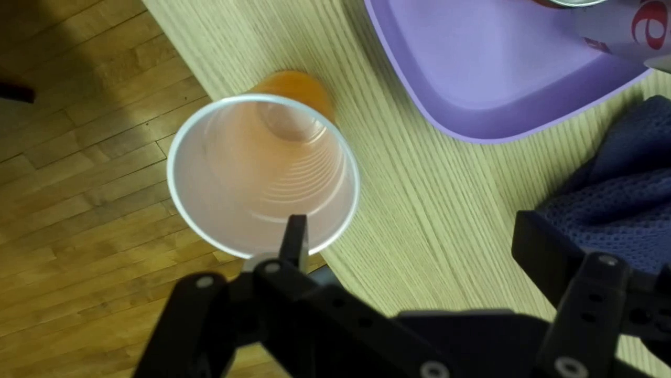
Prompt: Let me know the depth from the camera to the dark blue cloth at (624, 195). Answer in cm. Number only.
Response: 27.6

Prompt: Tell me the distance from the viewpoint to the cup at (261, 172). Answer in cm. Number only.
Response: 25.6

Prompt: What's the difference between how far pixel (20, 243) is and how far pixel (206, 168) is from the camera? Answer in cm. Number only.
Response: 111.3

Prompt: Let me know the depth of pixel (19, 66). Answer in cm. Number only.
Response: 102.3

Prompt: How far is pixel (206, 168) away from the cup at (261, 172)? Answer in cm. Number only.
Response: 5.1

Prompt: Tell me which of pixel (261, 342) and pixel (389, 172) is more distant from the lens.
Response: pixel (389, 172)

